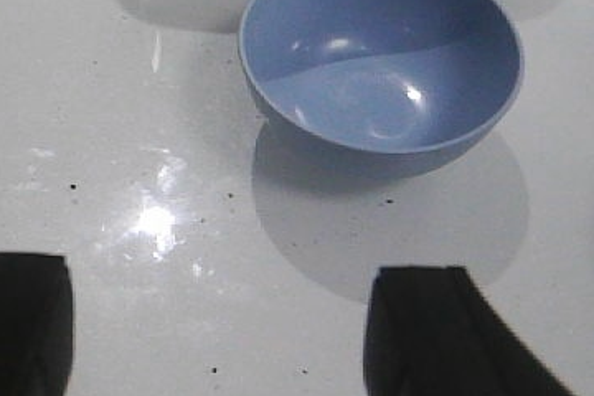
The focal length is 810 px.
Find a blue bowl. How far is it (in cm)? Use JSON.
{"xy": [378, 50], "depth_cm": 44.8}
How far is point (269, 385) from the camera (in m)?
0.341
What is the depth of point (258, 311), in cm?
36.1
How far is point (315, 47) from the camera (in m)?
0.446
